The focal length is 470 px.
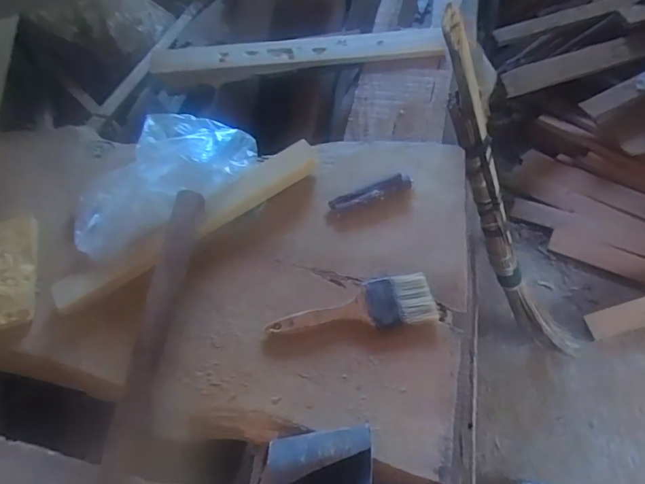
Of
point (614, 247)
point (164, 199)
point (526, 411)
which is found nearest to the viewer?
point (164, 199)

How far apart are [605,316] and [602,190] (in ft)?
1.528

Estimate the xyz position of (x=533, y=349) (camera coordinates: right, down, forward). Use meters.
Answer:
(0.595, 0.304, 1.341)

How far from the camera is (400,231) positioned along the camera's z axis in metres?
0.583

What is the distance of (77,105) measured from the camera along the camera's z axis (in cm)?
94.8

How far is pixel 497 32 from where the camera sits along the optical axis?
1.704 m

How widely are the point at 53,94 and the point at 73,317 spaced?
0.614 metres

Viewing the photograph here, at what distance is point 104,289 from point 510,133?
1.613 m

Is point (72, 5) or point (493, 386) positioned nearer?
point (72, 5)

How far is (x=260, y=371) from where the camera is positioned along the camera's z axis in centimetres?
51.8

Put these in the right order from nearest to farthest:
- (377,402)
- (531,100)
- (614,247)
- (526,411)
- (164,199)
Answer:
(377,402) → (164,199) → (526,411) → (614,247) → (531,100)

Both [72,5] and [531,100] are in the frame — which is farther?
[531,100]

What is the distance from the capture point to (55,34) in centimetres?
93.7

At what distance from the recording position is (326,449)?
435mm

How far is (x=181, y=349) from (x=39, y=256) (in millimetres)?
228

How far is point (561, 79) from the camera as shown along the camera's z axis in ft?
5.228

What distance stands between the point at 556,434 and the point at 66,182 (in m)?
1.257

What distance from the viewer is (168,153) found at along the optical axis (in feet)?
1.893

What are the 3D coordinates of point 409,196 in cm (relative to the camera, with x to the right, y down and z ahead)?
(11.0, -5.8, 60.2)

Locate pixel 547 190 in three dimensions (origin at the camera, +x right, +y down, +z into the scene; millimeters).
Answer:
(759, -173, 1601)

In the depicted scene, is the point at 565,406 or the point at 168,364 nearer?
the point at 168,364

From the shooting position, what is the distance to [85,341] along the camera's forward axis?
53.1 centimetres

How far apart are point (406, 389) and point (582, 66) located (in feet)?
5.092
